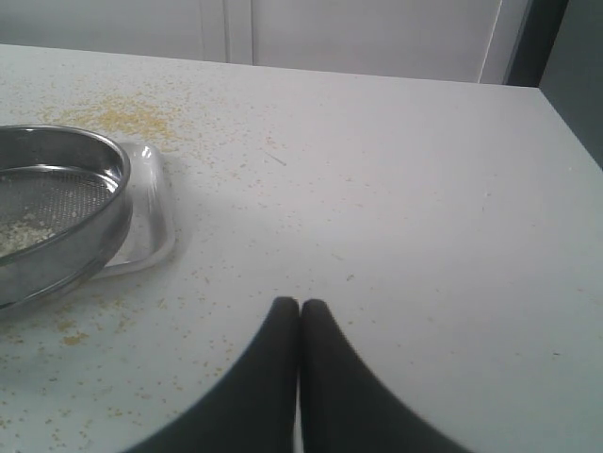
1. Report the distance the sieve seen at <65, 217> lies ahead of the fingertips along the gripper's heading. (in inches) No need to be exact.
10 inches
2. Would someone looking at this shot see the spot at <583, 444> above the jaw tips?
No
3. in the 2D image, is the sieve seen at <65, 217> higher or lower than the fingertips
Higher
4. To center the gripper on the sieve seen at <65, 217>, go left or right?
Left
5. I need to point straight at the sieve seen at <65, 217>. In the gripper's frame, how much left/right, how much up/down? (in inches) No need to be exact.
7 inches left, 3 inches down
